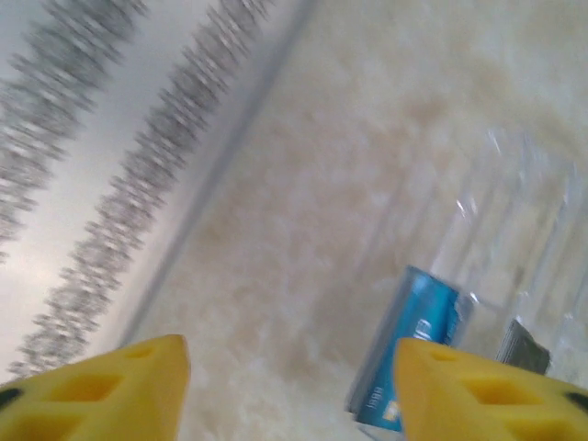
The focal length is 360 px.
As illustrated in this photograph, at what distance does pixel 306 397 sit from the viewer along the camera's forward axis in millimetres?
327

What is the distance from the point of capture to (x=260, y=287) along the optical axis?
39.4 cm

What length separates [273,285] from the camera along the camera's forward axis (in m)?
0.39

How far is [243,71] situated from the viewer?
1.641ft

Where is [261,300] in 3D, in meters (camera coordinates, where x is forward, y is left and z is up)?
(0.387, 0.028, -0.083)

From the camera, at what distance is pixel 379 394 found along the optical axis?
0.20m

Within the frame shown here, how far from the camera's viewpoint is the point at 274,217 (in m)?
0.42

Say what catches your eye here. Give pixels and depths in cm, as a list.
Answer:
- dark card (524,344): 20.7 cm
- blue VIP card (423,305): 20.3 cm

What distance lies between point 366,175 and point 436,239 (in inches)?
3.90

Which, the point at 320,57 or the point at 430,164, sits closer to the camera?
the point at 430,164

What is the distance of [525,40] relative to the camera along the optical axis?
33.4 cm

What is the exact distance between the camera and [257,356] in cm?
36.7

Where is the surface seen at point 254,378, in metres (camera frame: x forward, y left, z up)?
(0.361, 0.034, -0.155)

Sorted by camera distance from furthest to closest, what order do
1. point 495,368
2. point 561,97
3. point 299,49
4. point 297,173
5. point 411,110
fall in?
point 299,49
point 297,173
point 411,110
point 561,97
point 495,368

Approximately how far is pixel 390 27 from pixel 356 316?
0.34 meters

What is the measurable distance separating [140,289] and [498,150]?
44.9 cm

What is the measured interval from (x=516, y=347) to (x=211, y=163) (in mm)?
412

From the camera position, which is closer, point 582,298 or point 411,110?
point 582,298
